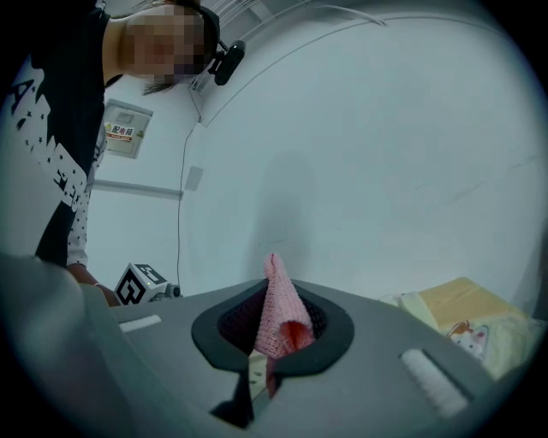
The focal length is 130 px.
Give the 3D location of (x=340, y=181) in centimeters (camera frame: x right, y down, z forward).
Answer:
(21.1, -11.1, 38.8)

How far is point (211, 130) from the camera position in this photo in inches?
35.74

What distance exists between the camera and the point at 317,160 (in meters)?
0.434

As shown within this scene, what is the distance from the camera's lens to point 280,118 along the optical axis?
0.533 meters

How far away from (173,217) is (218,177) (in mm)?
471

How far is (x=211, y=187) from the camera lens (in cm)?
81.4

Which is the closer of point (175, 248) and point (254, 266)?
point (254, 266)

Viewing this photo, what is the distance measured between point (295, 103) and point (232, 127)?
0.458 metres

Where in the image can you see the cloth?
[278,312]

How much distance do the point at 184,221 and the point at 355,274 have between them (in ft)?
3.598

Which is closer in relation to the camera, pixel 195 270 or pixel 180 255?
pixel 180 255

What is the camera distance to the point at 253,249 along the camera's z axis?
57.3 cm

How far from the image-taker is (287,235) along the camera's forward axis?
48.6cm

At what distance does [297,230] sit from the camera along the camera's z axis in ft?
1.523

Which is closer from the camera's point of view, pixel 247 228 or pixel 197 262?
pixel 247 228

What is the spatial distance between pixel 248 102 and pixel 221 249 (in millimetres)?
950

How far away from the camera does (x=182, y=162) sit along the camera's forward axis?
89.3 cm

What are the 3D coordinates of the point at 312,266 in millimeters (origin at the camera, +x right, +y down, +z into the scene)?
(130, 176, 423)
